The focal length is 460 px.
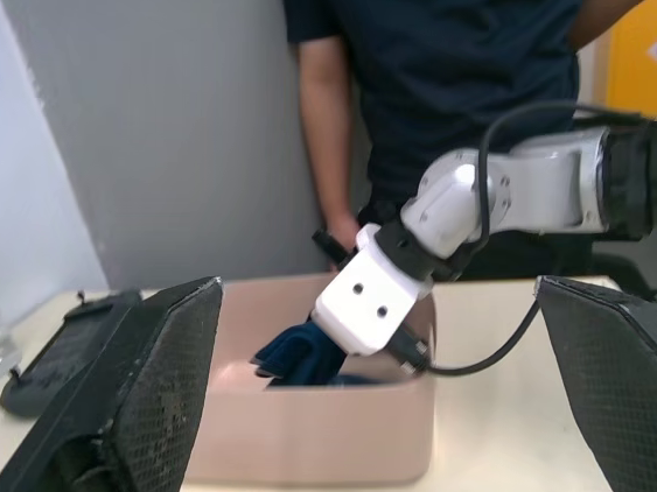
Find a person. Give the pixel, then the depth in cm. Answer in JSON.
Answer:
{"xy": [456, 85], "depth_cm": 61.0}

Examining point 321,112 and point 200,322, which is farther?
point 321,112

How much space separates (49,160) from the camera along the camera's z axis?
73.2cm

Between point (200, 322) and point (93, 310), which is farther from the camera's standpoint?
point (93, 310)

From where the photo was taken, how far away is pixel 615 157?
0.25m

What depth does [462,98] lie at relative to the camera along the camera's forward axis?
0.61 metres

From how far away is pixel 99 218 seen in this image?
0.79 metres

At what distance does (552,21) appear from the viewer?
1.871 ft

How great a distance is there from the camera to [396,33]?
0.58 m

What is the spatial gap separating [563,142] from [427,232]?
3.84 inches

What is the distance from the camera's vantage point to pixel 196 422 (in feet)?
0.28

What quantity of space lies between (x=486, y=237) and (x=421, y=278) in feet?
0.15

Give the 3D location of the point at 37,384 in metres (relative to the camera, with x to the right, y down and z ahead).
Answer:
(-0.287, 0.136, 0.458)

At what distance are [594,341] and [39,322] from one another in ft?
2.44

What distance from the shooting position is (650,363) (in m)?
0.07

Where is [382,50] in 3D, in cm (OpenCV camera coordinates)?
(7.0, -25.6, 60.3)

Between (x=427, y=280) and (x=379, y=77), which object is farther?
(x=379, y=77)

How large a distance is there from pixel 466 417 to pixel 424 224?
18.1cm
